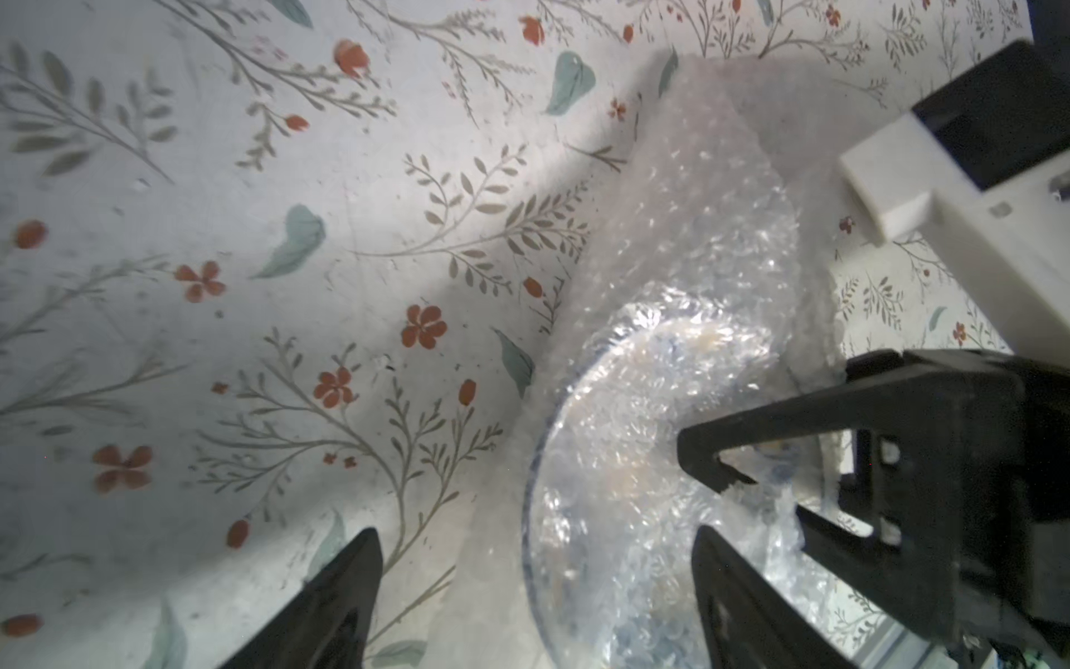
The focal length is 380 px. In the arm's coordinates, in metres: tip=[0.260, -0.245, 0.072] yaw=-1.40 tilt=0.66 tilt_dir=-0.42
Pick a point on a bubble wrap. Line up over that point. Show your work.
Bubble wrap: at (692, 335)
Where the gripper would land: (475, 480)
Error right in the image ≈ 0.057 m
Error up in the image ≈ 0.051 m
Image right, in the arm's axes = (cos(yaw), sin(yaw)) = (cos(-1.40), sin(-1.40)) = (0.170, -0.985)
Image up, in the arm's axes = (-sin(yaw), cos(yaw)) = (0.985, 0.170)
Move = error right × image right + error up × image up = 0.057 × (0.170, -0.985) + 0.051 × (0.985, 0.170) = (0.060, -0.047) m
Goal = tip + move = (0.260, -0.245) + (0.060, -0.047) = (0.320, -0.292) m
Distance to move = √(0.060² + (-0.047)²) = 0.076 m
Lined up before moving (within 0.02 m)? 0.076 ≥ 0.02, so no
